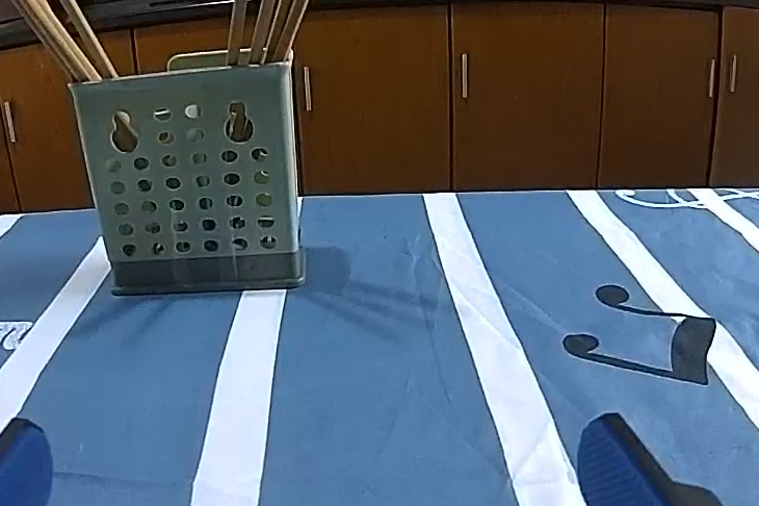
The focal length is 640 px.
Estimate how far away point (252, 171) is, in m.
0.38
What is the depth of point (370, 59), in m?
1.47
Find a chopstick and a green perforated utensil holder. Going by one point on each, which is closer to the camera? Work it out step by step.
Chopstick: at (235, 31), depth ≈ 33.2 cm
Green perforated utensil holder: at (189, 153), depth ≈ 37.1 cm
Comparison: 33.2 < 37.1
Closer: chopstick
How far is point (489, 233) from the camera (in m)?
0.47
